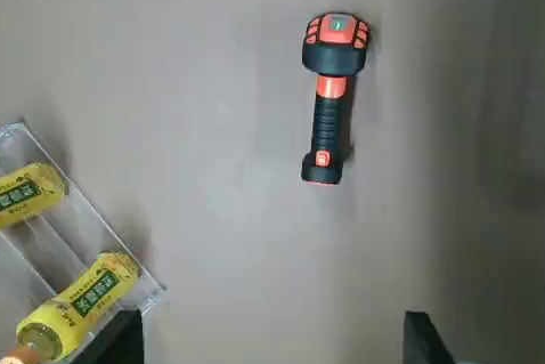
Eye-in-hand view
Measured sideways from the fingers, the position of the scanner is 33 mm right.
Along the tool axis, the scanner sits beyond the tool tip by 345 mm.
